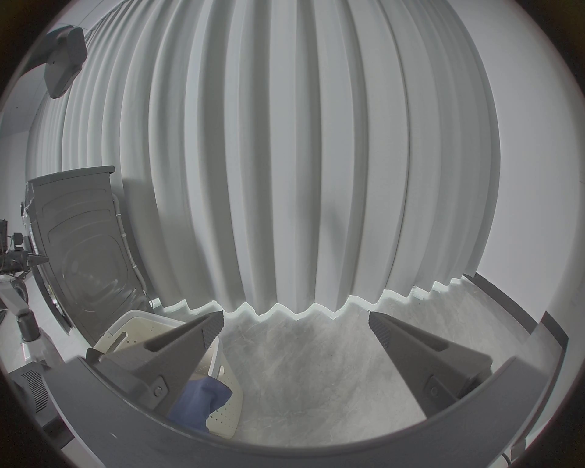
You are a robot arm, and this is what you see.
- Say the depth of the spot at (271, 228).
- 69.9 cm from the camera.
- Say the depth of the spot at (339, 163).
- 57.6 cm from the camera.
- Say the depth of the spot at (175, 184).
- 59.7 cm from the camera.
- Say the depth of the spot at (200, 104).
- 44.9 cm from the camera.
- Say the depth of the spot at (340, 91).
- 47.2 cm from the camera.
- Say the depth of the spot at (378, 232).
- 69.4 cm from the camera.
